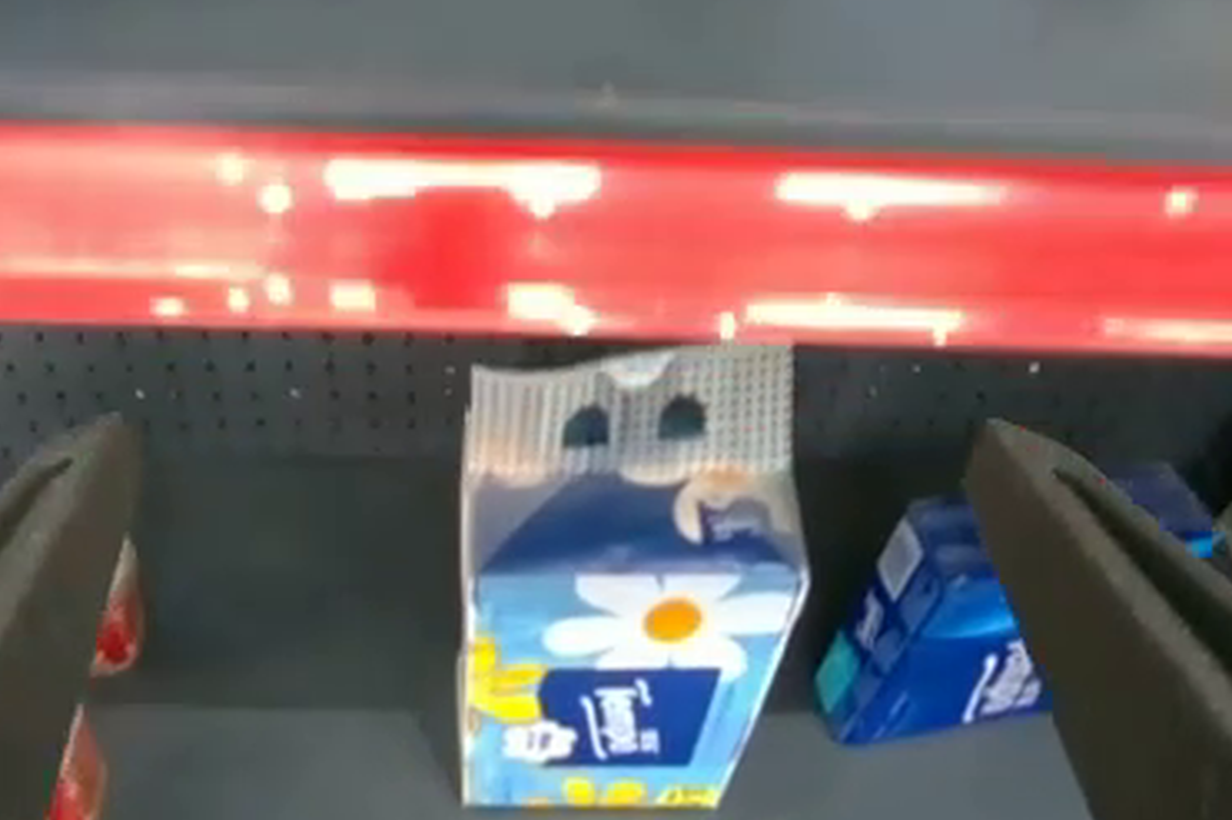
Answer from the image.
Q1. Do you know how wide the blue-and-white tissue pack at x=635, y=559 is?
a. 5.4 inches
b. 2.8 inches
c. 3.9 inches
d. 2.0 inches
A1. a

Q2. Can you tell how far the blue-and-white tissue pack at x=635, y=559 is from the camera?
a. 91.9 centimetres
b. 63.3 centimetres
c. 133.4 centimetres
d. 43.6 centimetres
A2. d

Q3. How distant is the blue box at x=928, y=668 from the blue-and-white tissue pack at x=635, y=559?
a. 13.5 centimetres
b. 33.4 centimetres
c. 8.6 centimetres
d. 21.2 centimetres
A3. d

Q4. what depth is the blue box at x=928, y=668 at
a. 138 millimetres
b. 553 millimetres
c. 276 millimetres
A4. b

